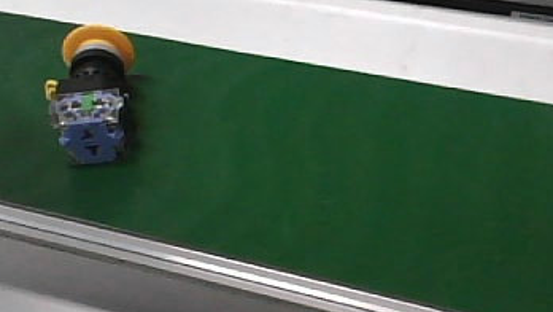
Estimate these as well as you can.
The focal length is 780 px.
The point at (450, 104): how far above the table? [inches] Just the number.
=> 2.6
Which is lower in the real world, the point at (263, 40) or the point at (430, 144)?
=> point at (263, 40)
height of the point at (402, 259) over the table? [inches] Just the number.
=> 2.6
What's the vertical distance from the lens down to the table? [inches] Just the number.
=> 13.1
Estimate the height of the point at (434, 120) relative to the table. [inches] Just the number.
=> 2.6
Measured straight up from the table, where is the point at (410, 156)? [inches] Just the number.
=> 2.6
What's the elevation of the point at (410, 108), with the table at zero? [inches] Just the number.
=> 2.6
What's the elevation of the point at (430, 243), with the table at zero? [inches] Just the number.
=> 2.6
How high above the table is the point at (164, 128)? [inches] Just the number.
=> 2.6
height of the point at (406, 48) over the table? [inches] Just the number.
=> 0.0
